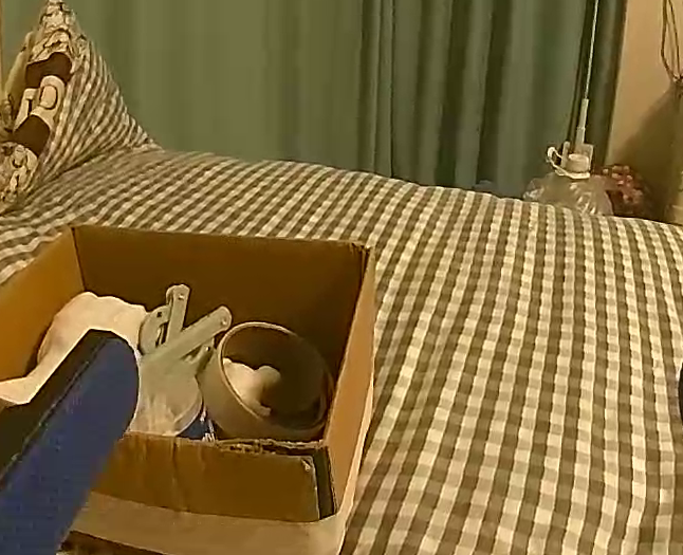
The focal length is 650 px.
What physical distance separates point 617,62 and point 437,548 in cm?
206.6

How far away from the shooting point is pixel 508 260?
57.7 cm

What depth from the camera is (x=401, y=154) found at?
246.7 cm

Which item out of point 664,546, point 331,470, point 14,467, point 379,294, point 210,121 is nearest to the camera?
point 14,467

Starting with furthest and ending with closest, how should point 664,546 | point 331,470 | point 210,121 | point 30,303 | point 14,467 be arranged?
point 210,121, point 30,303, point 664,546, point 331,470, point 14,467

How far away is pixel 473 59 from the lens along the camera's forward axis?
7.160ft

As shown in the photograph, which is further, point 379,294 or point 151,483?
point 379,294

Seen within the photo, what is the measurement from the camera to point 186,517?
0.293 metres

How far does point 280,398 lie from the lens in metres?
0.415

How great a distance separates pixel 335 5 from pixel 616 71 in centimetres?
98.6

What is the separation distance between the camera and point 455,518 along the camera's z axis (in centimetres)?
34.6

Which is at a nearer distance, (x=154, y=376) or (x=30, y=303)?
(x=154, y=376)

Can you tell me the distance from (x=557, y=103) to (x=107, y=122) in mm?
1760

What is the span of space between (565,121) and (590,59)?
24.0 cm

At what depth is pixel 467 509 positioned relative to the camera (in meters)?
0.351

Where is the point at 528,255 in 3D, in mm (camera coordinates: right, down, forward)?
(171, -18, 586)

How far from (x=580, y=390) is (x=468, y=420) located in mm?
82

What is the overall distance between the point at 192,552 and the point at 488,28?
2172mm

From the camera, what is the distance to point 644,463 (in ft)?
1.204

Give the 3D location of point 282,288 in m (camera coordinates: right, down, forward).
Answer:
(-0.039, 0.008, 0.439)

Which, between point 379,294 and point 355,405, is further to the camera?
point 379,294

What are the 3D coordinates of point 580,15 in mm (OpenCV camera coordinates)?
(821, -884, 2000)

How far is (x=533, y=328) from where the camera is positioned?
0.495m
